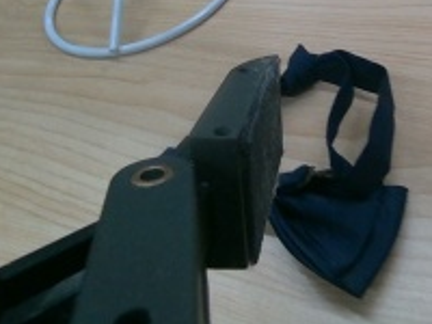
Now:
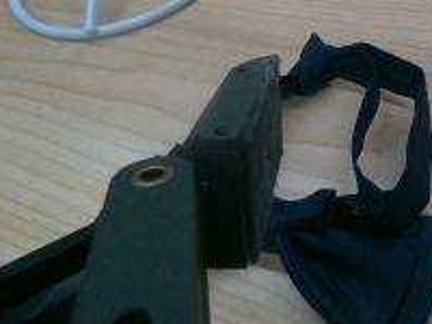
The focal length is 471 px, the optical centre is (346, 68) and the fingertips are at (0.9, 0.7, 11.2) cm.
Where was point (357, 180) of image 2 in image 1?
[330, 157]
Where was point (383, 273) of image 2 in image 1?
[349, 225]
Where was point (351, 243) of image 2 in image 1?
[324, 204]
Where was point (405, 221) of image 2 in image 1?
[368, 187]
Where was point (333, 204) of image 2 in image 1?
[311, 174]
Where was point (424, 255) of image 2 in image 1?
[384, 213]
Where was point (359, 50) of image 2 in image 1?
[337, 56]
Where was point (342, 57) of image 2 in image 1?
[323, 62]
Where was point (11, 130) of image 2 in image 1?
[48, 132]
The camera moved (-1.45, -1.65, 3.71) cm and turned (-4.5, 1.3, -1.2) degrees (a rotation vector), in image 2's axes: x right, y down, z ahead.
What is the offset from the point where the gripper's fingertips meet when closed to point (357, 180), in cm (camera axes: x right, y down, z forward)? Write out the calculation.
Match in image 1: (330, 157)
Lens distortion: small
With the camera's turn undone = (330, 157) rotated by (4.5, -1.3, 1.2) degrees = (318, 119)
Shift in y = 119 − 180 = -61 px
Pixels from centre = 119 − 68 = 51 px
Depth = (focal length × move down − pixels from centre × move ahead) ÷ shift = (471 × (-1.65) − 51 × 3.71) ÷ (-61) = (-777.15 − 189.21) ÷ (-61) = -966.36 ÷ (-61) = 15.8 cm
Right of the camera = (x − centre x) × depth ÷ focal length = (357 − 346) × 15.8 ÷ 471 = 0.4 cm
Down from the camera = (y − centre y) × depth ÷ focal length = (180 − 68) × 15.8 ÷ 471 = 3.8 cm
Offset = (right, down, depth) − fingertips = (0.4, 3.8, 15.8) − (0.9, 0.7, 11.2) = (-0.5, 3.1, 4.6) cm
Between the fingers? no
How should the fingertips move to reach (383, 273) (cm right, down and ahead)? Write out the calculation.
Match in image 1: (349, 225)
Lens distortion: small
With the camera's turn undone = (349, 225) rotated by (4.5, -1.3, 1.2) degrees = (336, 185)
Shift in y = 185 − 273 = -88 px
Pixels from centre = 185 − 68 = 117 px
Depth = (focal length × move down − pixels from centre × move ahead) ÷ shift = (471 × (-1.65) − 117 × 3.71) ÷ (-88) = (-777.15 − 434.07) ÷ (-88) = -1211.22 ÷ (-88) = 13.8 cm
Right of the camera = (x − centre x) × depth ÷ focal length = (383 − 346) × 13.8 ÷ 471 = 1.1 cm
Down from the camera = (y − centre y) × depth ÷ focal length = (273 − 68) × 13.8 ÷ 471 = 6.0 cm
Offset = (right, down, depth) − fingertips = (1.1, 6.0, 13.8) − (0.9, 0.7, 11.2) = (0.2, 5.3, 2.6) cm
Between the fingers? no
